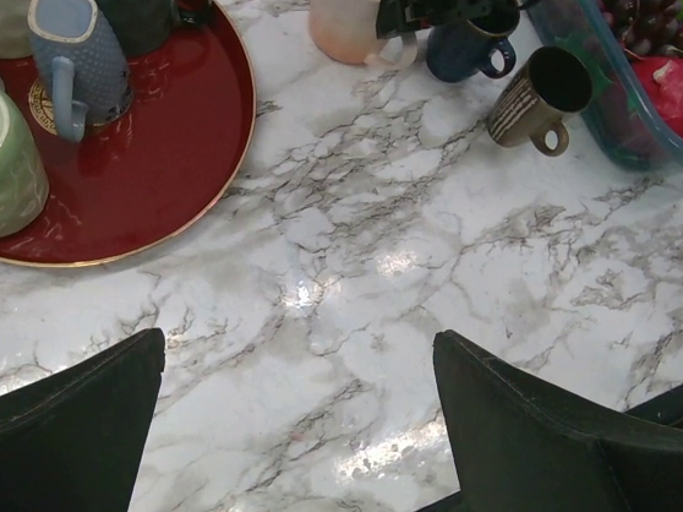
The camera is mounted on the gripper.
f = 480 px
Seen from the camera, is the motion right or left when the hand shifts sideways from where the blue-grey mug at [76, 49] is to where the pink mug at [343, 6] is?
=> right
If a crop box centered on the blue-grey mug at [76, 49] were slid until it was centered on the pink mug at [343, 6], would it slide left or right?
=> right
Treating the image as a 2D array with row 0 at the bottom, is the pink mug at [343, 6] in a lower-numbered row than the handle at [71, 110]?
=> no
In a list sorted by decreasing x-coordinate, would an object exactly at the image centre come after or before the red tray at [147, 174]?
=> before
